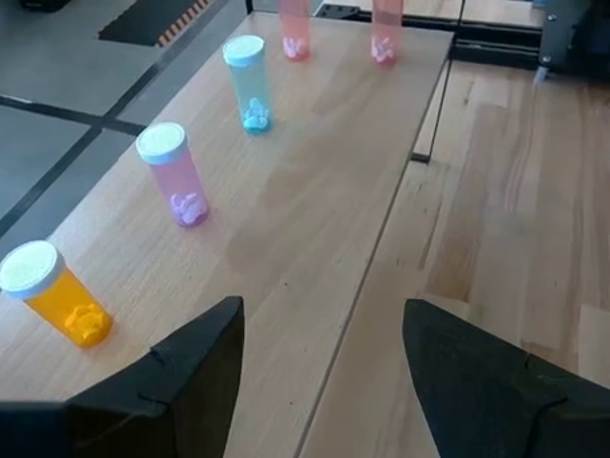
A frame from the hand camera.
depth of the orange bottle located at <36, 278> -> Its depth is about 17.9 centimetres.
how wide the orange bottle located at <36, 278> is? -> Best guess: 2.4 centimetres.
